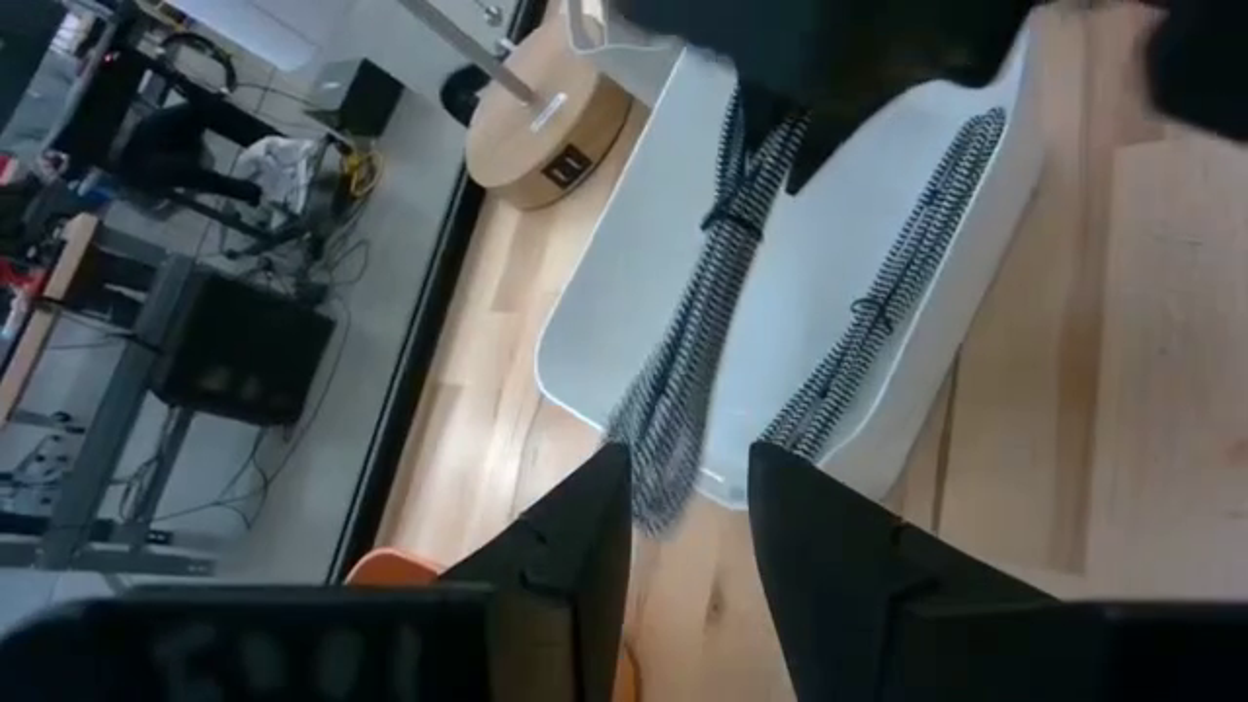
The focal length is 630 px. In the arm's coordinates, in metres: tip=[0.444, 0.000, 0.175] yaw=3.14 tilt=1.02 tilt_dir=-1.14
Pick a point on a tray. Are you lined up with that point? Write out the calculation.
Tray: pixel (584, 351)
Where the gripper would land if lowered straight down: (918, 600)
Error right in the image ≈ -0.104 m
Error up in the image ≈ 0.109 m
Image right, in the arm's axes = (cos(yaw), sin(yaw)) = (cos(3.14), sin(3.14)) = (-1.000, 0.002)
Image up, in the arm's axes = (-sin(yaw), cos(yaw)) = (-0.002, -1.000)
Move = error right × image right + error up × image up = -0.104 × (-1.000, 0.002) + 0.109 × (-0.002, -1.000) = (0.104, -0.109) m
New position = tip + move = (0.444, 0.000) + (0.104, -0.109) = (0.548, -0.109) m
Distance to move = √(0.104² + (-0.109)²) = 0.151 m
Lined up (within 0.02 m)? 0.151 ≥ 0.02, so no
